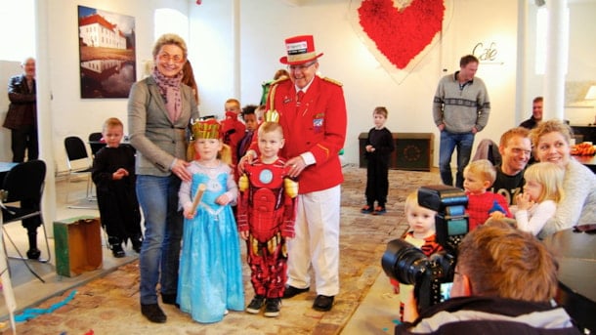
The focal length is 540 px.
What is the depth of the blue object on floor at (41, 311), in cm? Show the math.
Edge pixels: (14, 319), (76, 294)
Physical span ≈ 41.8 cm
Span in the image = √((76 - 14)² + (319 - 294)²) = 67 px
Distance = focal length × physical span / span in the image = 540 × 41.8 / 67 = 336.9 cm
